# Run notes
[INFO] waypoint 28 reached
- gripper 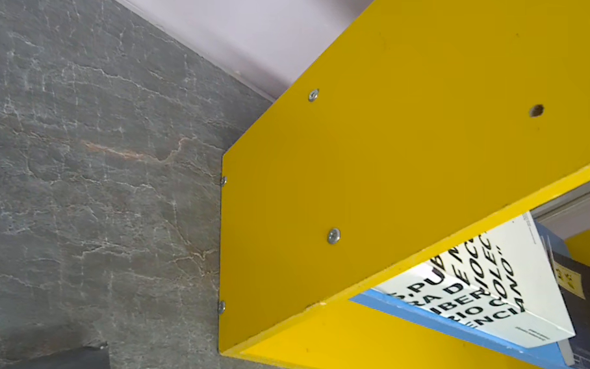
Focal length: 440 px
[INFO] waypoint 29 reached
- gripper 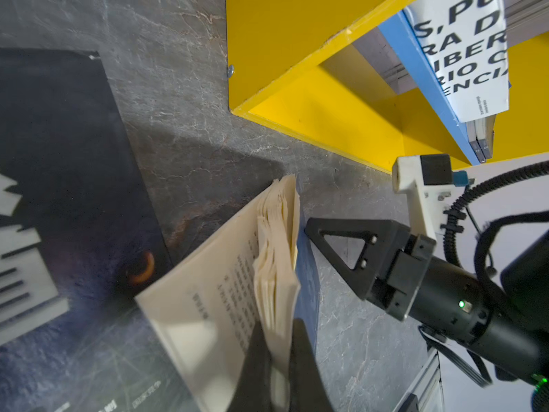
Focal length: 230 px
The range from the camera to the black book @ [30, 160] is 4.1 in.
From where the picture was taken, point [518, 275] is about 6.4 in away.
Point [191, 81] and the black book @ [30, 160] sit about 4.9 in from each other.
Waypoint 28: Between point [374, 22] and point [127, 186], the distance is 9.2 in.
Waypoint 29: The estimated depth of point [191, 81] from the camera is 7.5 in.
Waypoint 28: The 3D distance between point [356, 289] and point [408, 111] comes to 4.2 in.
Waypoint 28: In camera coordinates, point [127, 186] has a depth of 14.5 in.
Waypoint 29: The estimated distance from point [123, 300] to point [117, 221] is 1.6 in.
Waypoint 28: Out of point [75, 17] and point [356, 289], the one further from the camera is point [75, 17].
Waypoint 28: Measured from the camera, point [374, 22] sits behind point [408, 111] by 2.3 in.
